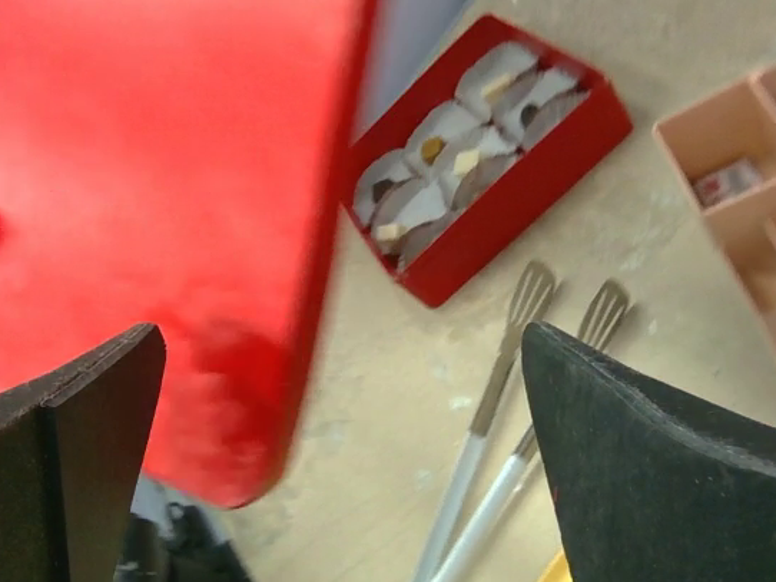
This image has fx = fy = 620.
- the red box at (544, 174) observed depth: 52.8 cm.
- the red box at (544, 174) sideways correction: 16.9 cm right.
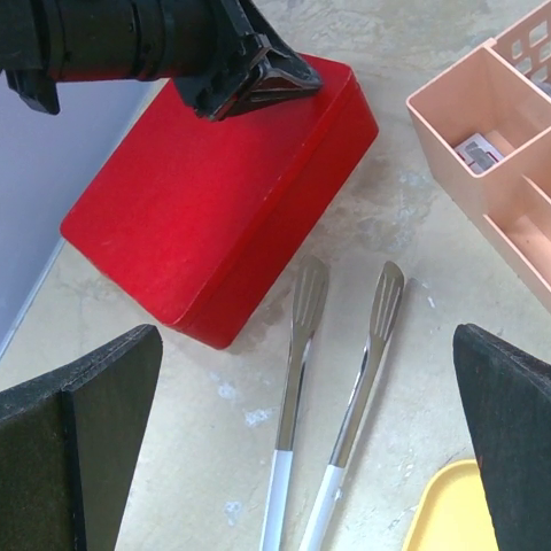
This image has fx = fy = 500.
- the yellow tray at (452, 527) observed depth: 30.6 cm.
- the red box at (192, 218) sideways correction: 9.5 cm left.
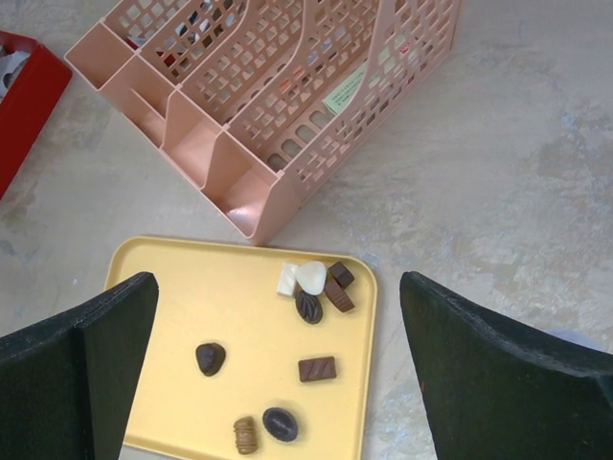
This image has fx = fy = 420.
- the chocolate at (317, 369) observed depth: 39.8 cm.
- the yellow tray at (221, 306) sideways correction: 6.3 cm left.
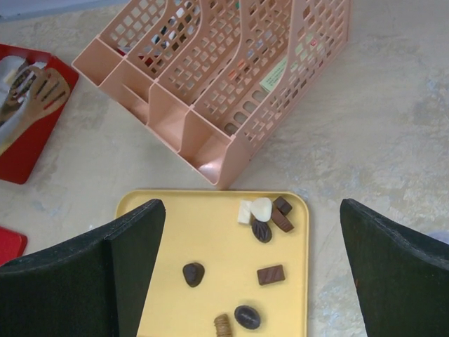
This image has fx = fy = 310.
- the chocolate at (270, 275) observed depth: 40.5 cm.
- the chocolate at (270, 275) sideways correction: 2.2 cm right.
